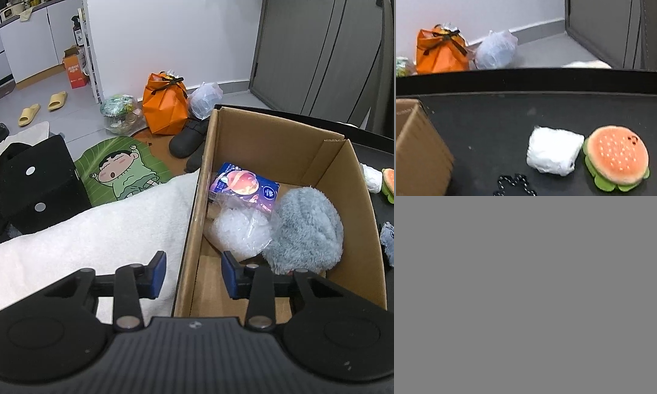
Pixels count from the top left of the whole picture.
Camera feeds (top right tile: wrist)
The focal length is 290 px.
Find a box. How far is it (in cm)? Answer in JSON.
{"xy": [410, 180], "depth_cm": 19.1}
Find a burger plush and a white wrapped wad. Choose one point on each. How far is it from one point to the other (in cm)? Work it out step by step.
Burger plush: pixel (618, 157), depth ≈ 22.5 cm
White wrapped wad: pixel (554, 149), depth ≈ 24.4 cm
Gap in the image plane ≈ 5.1 cm
Depth gap = 24.4 − 22.5 = 1.9 cm
Total distance = √(gap in the image plane² + depth gap²) = √(5.1² + 1.9²) = 5.4 cm
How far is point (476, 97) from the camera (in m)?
0.35
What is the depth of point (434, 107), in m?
0.35
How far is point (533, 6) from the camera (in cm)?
123.6
